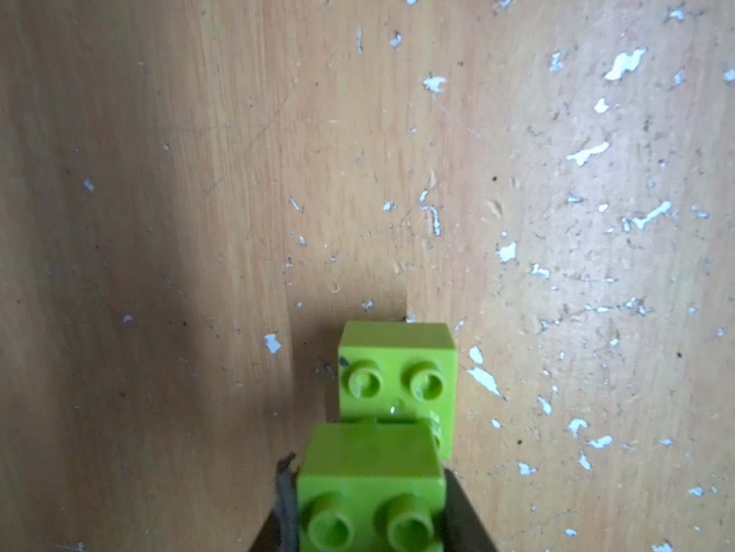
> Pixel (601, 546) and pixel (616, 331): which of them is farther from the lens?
pixel (601, 546)
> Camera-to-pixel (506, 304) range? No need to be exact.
approx. 5 in
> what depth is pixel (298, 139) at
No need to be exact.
approx. 5 in
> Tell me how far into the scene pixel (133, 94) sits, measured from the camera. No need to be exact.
approx. 5 in
